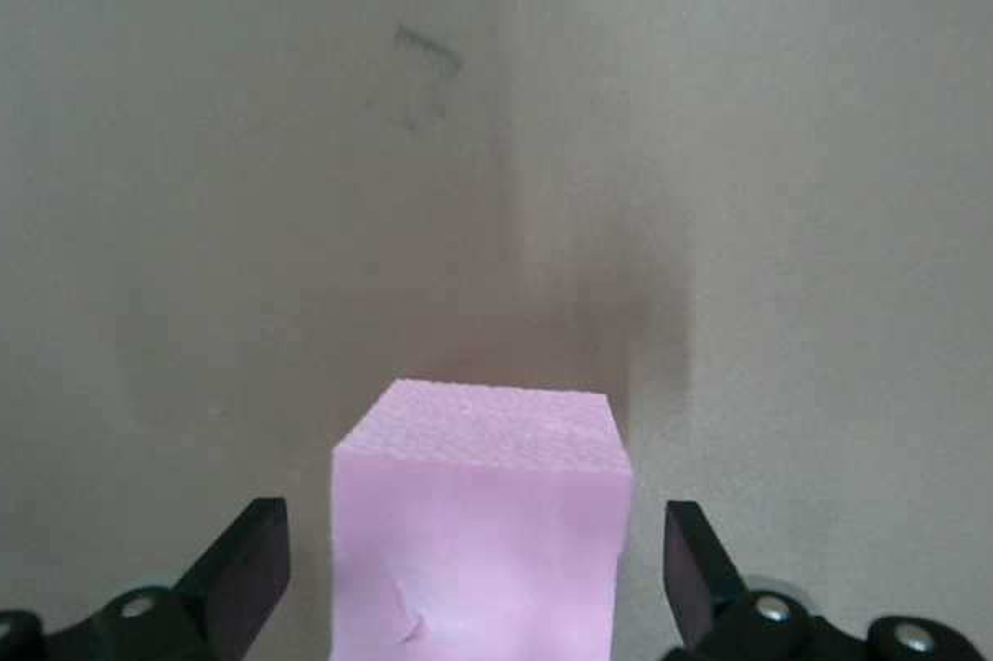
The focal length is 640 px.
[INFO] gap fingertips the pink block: 4.8 cm
